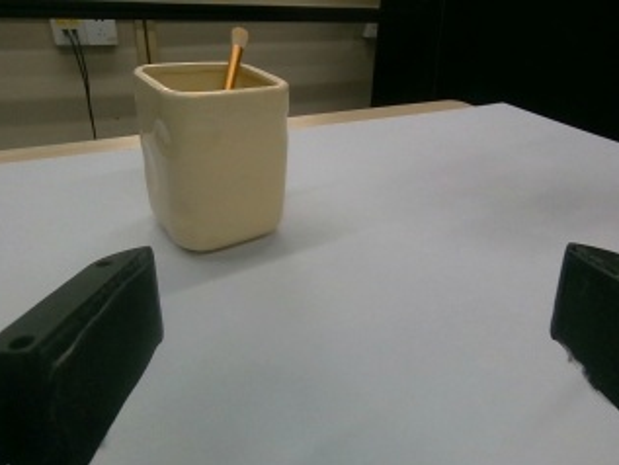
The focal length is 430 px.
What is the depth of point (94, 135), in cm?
138.4
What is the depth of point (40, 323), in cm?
6.2
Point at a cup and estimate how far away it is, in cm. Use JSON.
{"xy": [213, 157], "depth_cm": 25.4}
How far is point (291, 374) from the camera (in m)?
0.21
